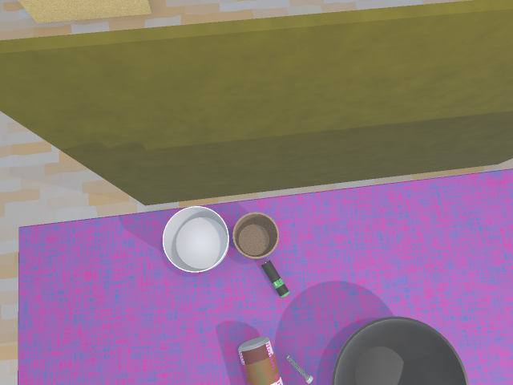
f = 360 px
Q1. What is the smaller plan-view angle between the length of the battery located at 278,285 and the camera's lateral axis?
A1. Roughly 58°.

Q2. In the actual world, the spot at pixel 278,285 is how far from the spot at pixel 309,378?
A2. Roughly 15.7 centimetres.

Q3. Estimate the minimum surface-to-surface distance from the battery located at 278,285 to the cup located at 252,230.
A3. Roughly 1.2 centimetres.

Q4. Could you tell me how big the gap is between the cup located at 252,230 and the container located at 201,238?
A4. Roughly 0.6 centimetres.

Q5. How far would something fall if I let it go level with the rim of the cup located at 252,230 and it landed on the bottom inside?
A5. Roughly 8.9 centimetres.

